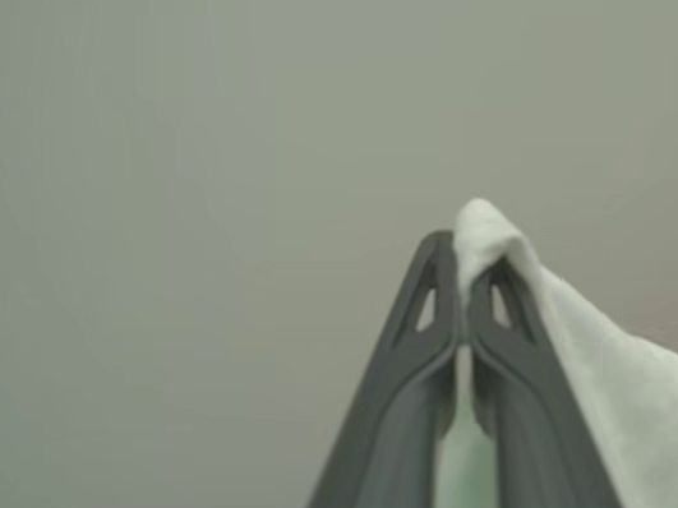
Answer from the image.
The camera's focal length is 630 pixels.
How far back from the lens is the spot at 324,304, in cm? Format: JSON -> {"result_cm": 32.3}
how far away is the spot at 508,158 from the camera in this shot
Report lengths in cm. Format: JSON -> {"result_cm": 30.3}
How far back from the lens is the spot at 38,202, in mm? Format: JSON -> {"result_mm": 315}
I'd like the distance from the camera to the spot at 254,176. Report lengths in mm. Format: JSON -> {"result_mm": 307}
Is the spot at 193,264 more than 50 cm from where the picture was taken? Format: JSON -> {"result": false}
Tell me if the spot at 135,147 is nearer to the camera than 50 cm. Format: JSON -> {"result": true}
